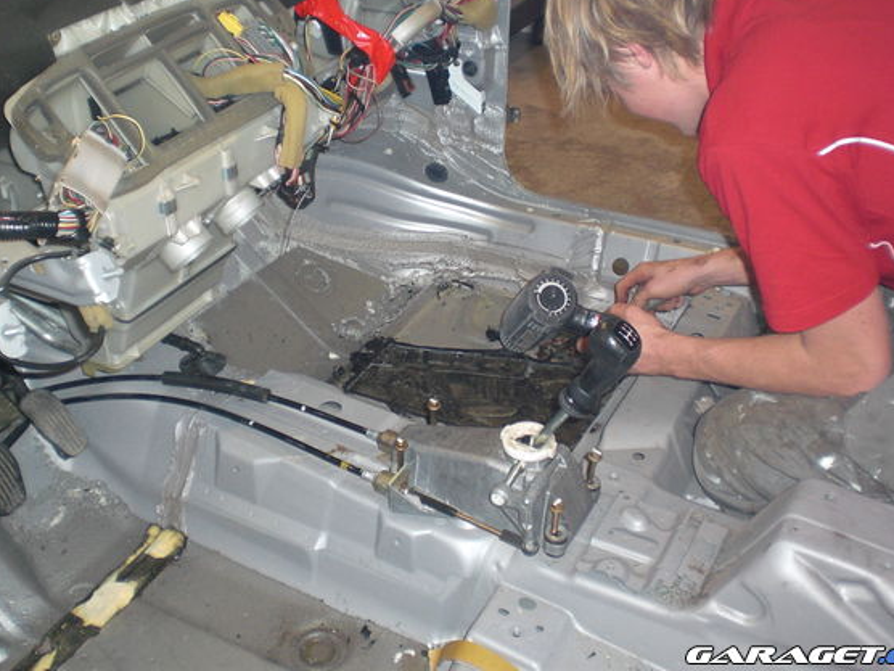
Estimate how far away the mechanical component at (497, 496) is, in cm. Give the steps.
Edge pixels: (403, 429), (588, 515)
True size ≈ 21.9 cm
Apparent size = √((588 - 403)² + (515 - 429)²) = 204 px
Focal length ≈ 1070 px
Distance from the camera = focal length × true size / apparent size = 1070 × 21.9 / 204 = 114.9 cm
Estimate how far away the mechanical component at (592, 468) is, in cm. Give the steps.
Edge pixels: (593, 447), (591, 490)
True size ≈ 4.6 cm
Apparent size = √((593 - 591)² + (490 - 447)²) = 43 px
Distance from the camera = focal length × true size / apparent size = 1070 × 4.6 / 43 = 114.5 cm
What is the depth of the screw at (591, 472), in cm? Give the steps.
Edge pixels: (593, 447), (591, 492)
True size ≈ 4.8 cm
Apparent size = √((593 - 591)² + (492 - 447)²) = 45 px
Distance from the camera = focal length × true size / apparent size = 1070 × 4.8 / 45 = 114.1 cm
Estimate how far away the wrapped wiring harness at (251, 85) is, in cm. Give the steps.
Edge pixels: (197, 77), (297, 170)
True size ≈ 17.2 cm
Apparent size = √((297 - 197)² + (170 - 77)²) = 137 px
Distance from the camera = focal length × true size / apparent size = 1070 × 17.2 / 137 = 134.3 cm
